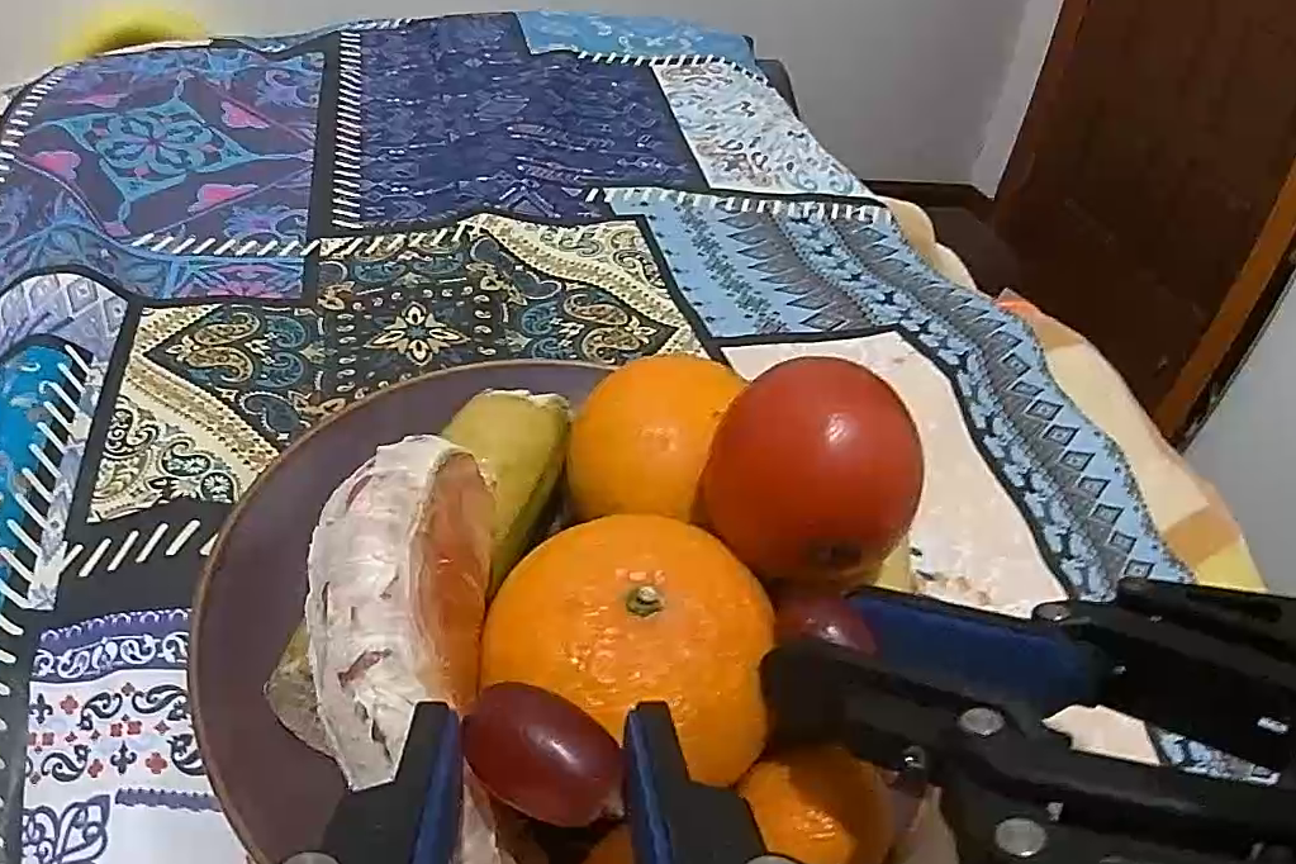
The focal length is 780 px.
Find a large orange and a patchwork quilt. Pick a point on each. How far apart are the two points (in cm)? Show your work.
Large orange: pixel (622, 612), depth ≈ 15.0 cm
Patchwork quilt: pixel (10, 423), depth ≈ 21.3 cm
Difference across the image ≈ 20.1 cm
Depth difference = 21.3 - 15.0 = 6.3 cm
Total distance = √(difference across the image² + depth difference²) = √(20.1² + 6.3²) = 21.1 cm
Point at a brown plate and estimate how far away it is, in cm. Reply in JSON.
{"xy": [278, 789], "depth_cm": 15.8}
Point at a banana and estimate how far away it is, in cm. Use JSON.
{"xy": [517, 436], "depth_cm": 20.3}
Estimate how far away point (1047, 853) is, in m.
0.076
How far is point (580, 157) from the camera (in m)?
0.399
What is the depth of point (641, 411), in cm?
19.5
